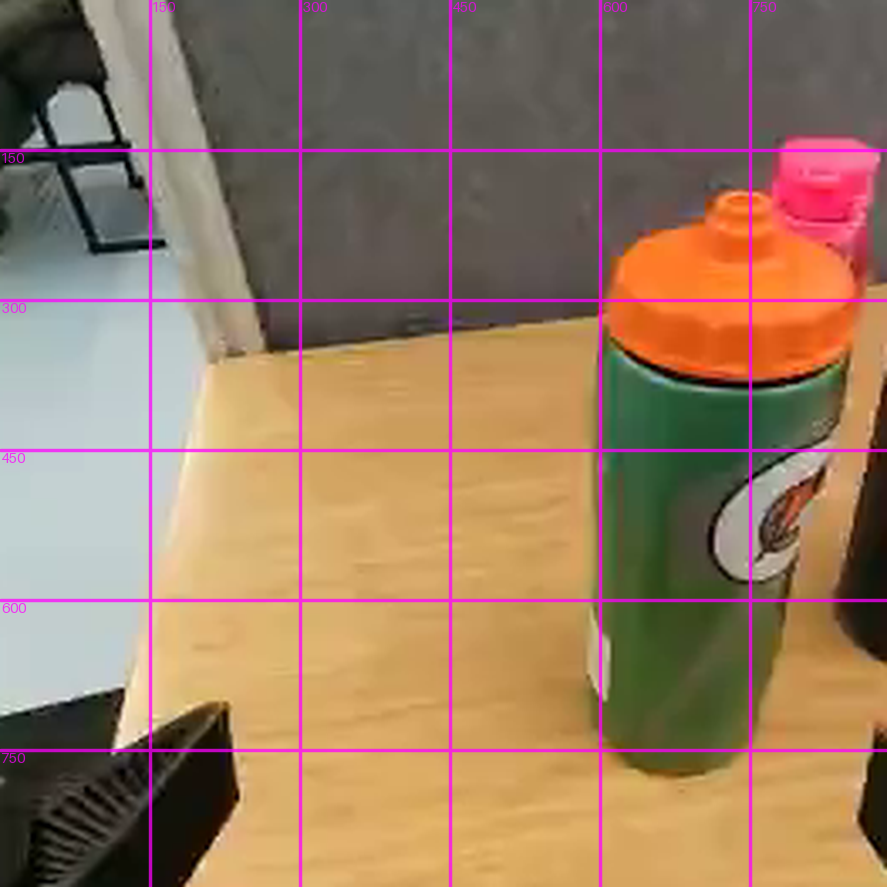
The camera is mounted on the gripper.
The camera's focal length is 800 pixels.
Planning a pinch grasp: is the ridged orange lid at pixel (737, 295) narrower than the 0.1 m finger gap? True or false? true
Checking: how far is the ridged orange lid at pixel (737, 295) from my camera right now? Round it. Somewhere near 0.21 m.
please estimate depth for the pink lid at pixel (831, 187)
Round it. Depth: 0.38 m.
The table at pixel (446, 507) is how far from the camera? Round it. That's 0.47 m.
